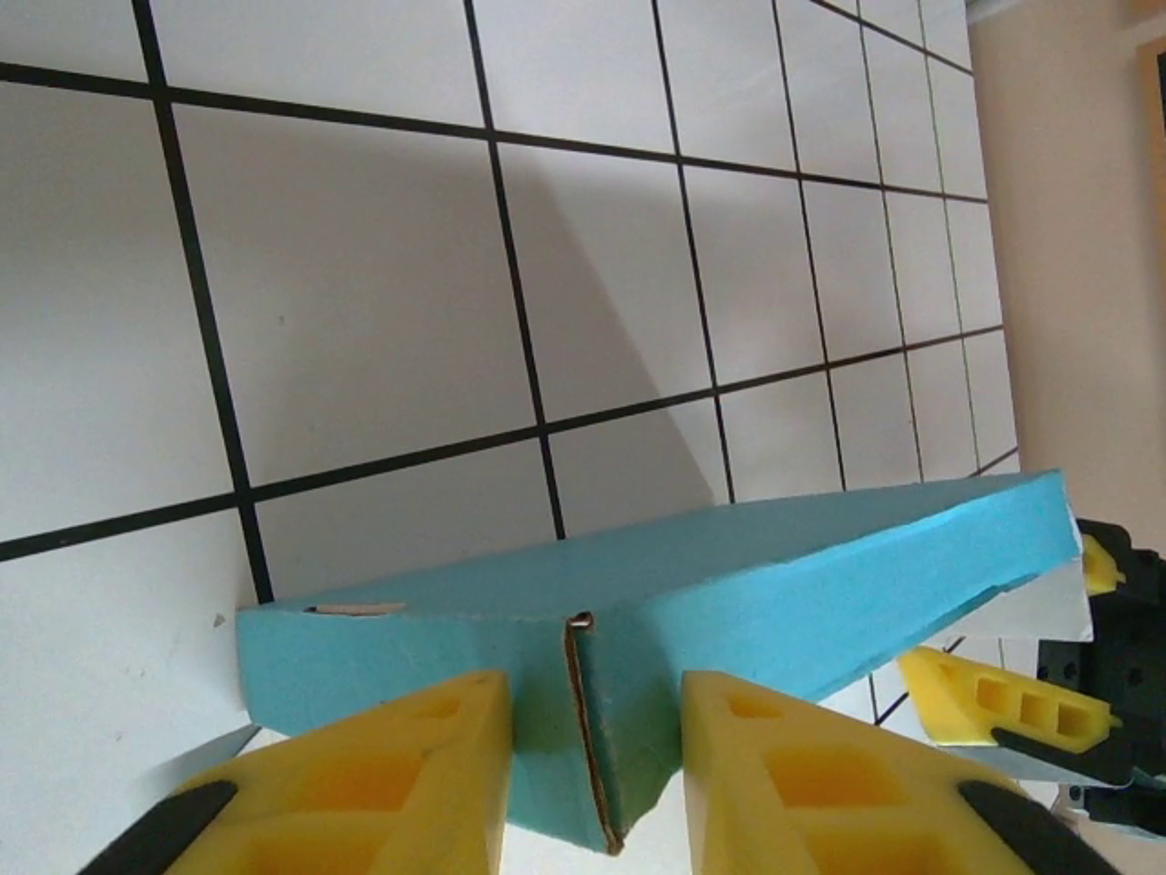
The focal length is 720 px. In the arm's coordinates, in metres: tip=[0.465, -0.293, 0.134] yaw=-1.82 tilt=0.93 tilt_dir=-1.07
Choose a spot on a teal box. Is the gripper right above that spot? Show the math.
Teal box: at (791, 593)
Where the gripper would land: (590, 704)
Offset right in the image ≈ 0.040 m
Offset up in the image ≈ 0.012 m
Image right, in the arm's axes = (cos(yaw), sin(yaw)) = (cos(-1.82), sin(-1.82)) = (-0.247, -0.969)
Image up, in the arm's axes = (-sin(yaw), cos(yaw)) = (0.969, -0.247)
Move = offset right * image right + offset up * image up = 0.040 * (-0.247, -0.969) + 0.012 * (0.969, -0.247) = (0.002, -0.042) m
Target = tip + move = (0.465, -0.293) + (0.002, -0.042) = (0.467, -0.335) m
Distance to move = sqrt(0.002^2 + (-0.042)^2) = 0.042 m
Lined up (within 0.02 m)? 0.042 >= 0.02, so no
